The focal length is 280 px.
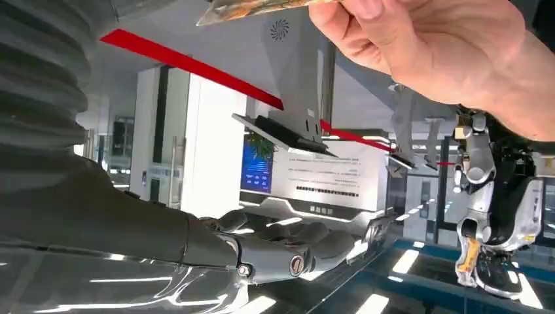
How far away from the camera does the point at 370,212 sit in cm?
590.4

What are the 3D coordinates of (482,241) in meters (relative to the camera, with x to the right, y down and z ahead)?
(1.016, 0.410, 1.396)

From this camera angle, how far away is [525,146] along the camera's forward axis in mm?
1507

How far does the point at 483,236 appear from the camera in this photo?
138.8 centimetres

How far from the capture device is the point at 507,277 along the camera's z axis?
1569 mm

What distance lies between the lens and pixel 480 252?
1.567 m

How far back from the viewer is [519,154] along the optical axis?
1537 millimetres

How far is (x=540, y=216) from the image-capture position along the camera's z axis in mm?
1481

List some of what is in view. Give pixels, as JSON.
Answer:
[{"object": "card", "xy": [262, 8]}]

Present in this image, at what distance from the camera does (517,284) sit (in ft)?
5.090

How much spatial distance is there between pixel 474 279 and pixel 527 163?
2.314 ft

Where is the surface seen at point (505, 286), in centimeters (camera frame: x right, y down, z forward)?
(125.2, 70.4, 154.2)
